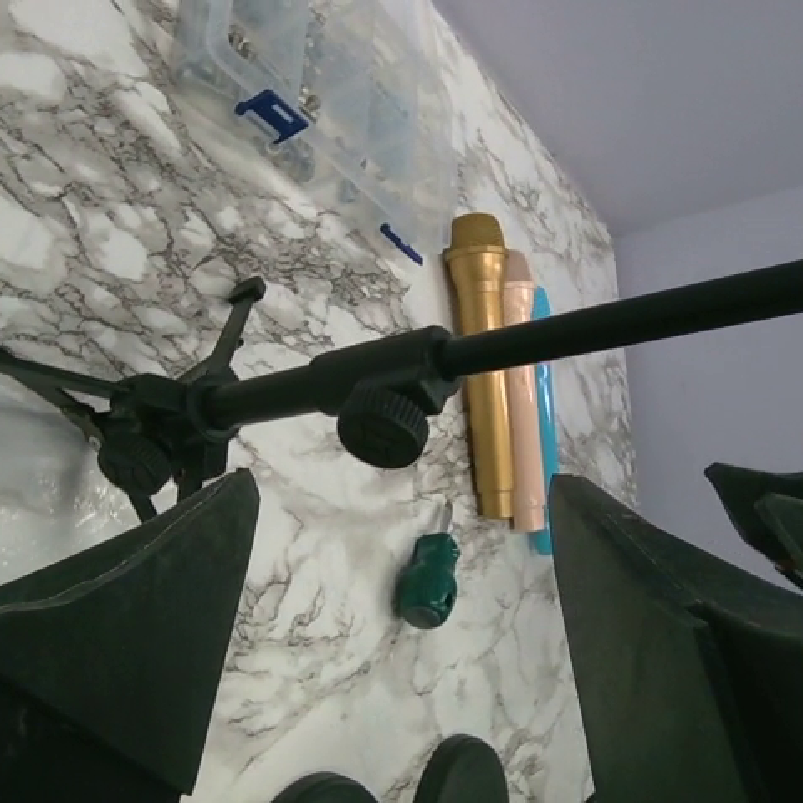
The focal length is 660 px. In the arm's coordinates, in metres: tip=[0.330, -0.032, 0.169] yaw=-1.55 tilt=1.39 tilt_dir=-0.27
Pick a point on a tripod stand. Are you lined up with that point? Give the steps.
Tripod stand: pixel (164, 430)
Going straight down, the gripper lands at: (42, 546)
Offset right in the picture: about -0.002 m
Offset up in the picture: about 0.031 m
Picture right, in the arm's axes = (cos(yaw), sin(yaw)) = (cos(-1.55), sin(-1.55)) = (0.021, -1.000)
Picture up, in the arm's axes = (-sin(yaw), cos(yaw)) = (1.000, 0.021)
Move = offset right * picture right + offset up * picture up = -0.002 * (0.021, -1.000) + 0.031 * (1.000, 0.021) = (0.031, 0.003) m
Target = tip + move = (0.330, -0.032) + (0.031, 0.003) = (0.361, -0.029) m
Distance to move = sqrt(0.031^2 + 0.003^2) = 0.031 m
Lined up (within 0.02 m)? 0.031 >= 0.02, so no
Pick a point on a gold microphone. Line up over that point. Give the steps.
Gold microphone: pixel (475, 258)
Going straight down, the gripper lands at: (42, 546)
Offset right in the picture: about 0.256 m
Offset up in the picture: about 0.244 m
Picture right, in the arm's axes = (cos(yaw), sin(yaw)) = (cos(-1.55), sin(-1.55)) = (0.021, -1.000)
Picture up, in the arm's axes = (-sin(yaw), cos(yaw)) = (1.000, 0.021)
Move = offset right * picture right + offset up * picture up = 0.256 * (0.021, -1.000) + 0.244 * (1.000, 0.021) = (0.249, -0.251) m
Target = tip + move = (0.330, -0.032) + (0.249, -0.251) = (0.579, -0.283) m
Distance to move = sqrt(0.249^2 + (-0.251)^2) = 0.354 m
Already lined up (within 0.02 m)? 0.354 >= 0.02, so no
